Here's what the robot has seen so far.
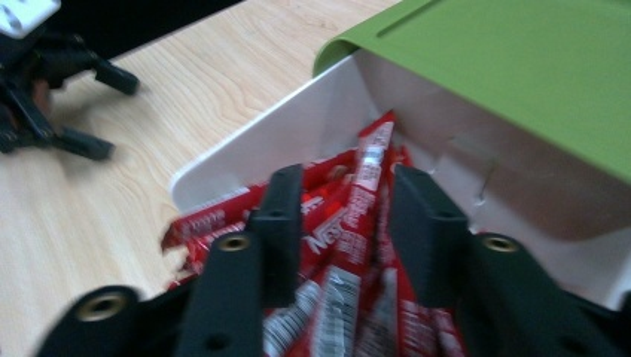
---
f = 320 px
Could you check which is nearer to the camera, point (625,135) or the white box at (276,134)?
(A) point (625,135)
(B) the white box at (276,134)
(A) point (625,135)

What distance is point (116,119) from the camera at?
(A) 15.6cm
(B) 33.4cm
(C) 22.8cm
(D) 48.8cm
(B) 33.4cm

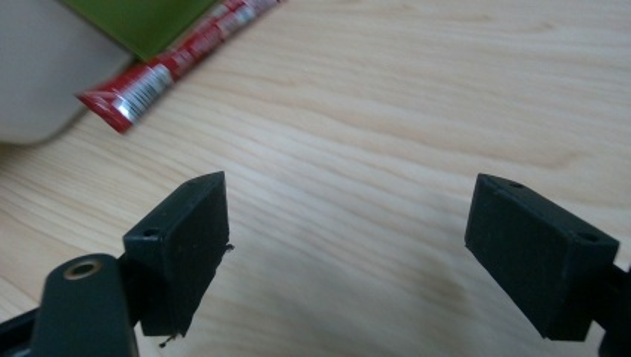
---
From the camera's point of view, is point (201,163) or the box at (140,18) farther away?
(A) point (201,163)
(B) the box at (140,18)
(B) the box at (140,18)

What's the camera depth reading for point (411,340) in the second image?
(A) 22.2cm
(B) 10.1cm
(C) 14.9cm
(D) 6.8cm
(B) 10.1cm

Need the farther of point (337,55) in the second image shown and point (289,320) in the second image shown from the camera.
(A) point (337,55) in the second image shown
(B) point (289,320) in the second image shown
(A) point (337,55) in the second image shown

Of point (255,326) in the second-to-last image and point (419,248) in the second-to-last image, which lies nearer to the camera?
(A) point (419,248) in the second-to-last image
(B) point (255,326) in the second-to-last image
(B) point (255,326) in the second-to-last image

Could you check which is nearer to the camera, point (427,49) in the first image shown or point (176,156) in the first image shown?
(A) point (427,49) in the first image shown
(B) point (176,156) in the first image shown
(A) point (427,49) in the first image shown

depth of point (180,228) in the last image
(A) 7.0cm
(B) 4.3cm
(A) 7.0cm

